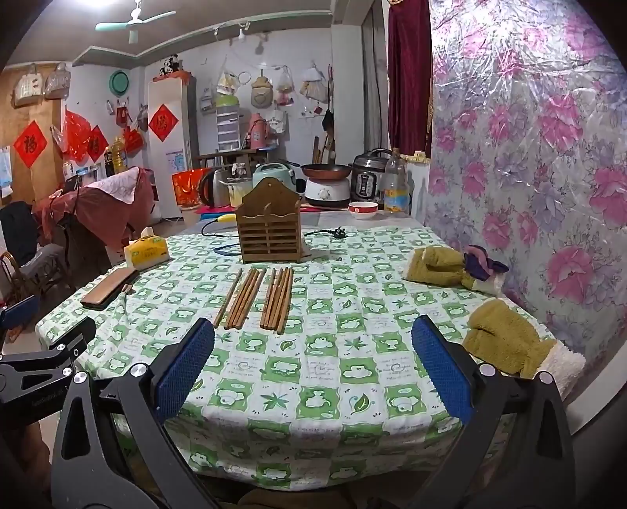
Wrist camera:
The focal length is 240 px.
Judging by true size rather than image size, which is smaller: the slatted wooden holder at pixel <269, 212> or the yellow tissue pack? The yellow tissue pack
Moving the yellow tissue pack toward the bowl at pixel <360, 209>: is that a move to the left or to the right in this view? Right
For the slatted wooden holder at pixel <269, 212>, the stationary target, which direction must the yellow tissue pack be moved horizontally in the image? Right
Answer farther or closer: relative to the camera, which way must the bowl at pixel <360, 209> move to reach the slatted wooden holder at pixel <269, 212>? Closer
